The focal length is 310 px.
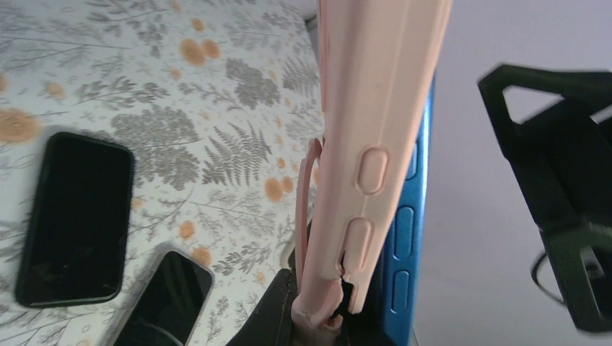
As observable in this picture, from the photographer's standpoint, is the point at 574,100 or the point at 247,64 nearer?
the point at 574,100

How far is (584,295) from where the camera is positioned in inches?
5.25

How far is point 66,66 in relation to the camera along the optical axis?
308mm

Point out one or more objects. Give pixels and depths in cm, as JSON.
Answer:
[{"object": "pink case", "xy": [376, 108], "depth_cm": 4.2}]

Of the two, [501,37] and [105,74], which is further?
[501,37]

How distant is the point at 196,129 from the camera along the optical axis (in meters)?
0.419

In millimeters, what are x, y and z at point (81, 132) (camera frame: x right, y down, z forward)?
(-223, -39, 305)

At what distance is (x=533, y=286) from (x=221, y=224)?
67.1 centimetres

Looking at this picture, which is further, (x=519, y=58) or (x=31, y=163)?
(x=519, y=58)

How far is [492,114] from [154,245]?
0.334 metres

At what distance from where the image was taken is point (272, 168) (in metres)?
0.528

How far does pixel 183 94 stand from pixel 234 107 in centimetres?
9.0

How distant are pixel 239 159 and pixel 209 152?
5.5 centimetres

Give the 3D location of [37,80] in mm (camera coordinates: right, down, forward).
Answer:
(-249, -85, 286)

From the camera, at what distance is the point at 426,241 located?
76.3 cm

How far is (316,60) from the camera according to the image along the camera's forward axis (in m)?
0.766

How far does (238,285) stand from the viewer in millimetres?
414

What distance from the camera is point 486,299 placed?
71.7 cm
